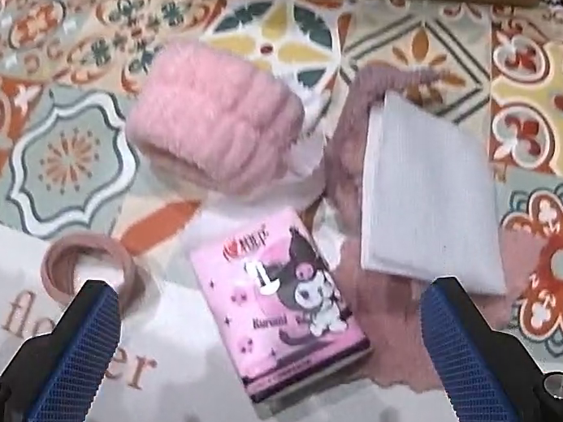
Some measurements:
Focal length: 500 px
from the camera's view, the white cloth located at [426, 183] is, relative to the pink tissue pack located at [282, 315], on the right.
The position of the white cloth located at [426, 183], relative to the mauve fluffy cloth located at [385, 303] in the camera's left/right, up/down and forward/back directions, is 0.016 m right, 0.053 m up and 0.001 m back.
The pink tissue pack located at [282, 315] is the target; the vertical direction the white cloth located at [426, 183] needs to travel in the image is down.
